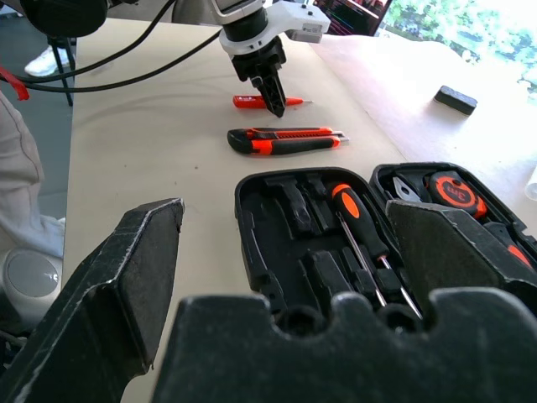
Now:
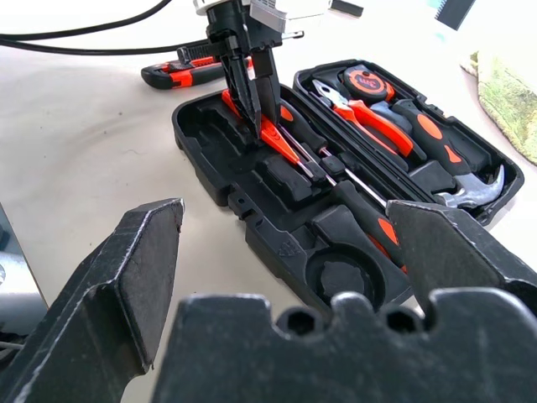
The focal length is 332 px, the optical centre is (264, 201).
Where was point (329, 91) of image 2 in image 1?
[408, 192]
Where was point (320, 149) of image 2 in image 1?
[380, 257]
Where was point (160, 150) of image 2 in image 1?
[218, 213]
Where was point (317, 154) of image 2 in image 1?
[374, 261]
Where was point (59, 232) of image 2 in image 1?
hidden
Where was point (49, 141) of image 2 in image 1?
[126, 179]
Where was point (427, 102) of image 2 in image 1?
[525, 232]
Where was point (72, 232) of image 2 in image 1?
hidden
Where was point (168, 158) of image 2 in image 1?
[223, 223]
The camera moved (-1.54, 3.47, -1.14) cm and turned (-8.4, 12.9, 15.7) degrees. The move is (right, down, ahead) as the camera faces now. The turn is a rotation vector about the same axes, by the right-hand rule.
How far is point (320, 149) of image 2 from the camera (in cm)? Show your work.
In image 1: (380, 257)
Lens distortion: small
Corrected for the turn = (380, 257) rotated by (8.4, -12.9, -15.7) degrees = (305, 185)
Disparity in y = 185 - 149 = 36 px
Pixels from centre = 185 - 201 = -16 px
Depth = (focal length * move down - pixels from centre * move ahead) / disparity = (332 * 3.47 - (-16) * (-1.14)) / 36 = (1152.04 - 18.24) / 36 = 1133.8 / 36 = 31.5 cm
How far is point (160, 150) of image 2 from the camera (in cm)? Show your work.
In image 1: (218, 213)
Lens distortion: small
Corrected for the turn = (218, 213) rotated by (8.4, -12.9, -15.7) degrees = (137, 187)
Disparity in y = 187 - 150 = 37 px
Pixels from centre = 187 - 201 = -14 px
Depth = (focal length * move down - pixels from centre * move ahead) / disparity = (332 * 3.47 - (-14) * (-1.14)) / 37 = (1152.04 - 15.96) / 37 = 1136.08 / 37 = 30.7 cm
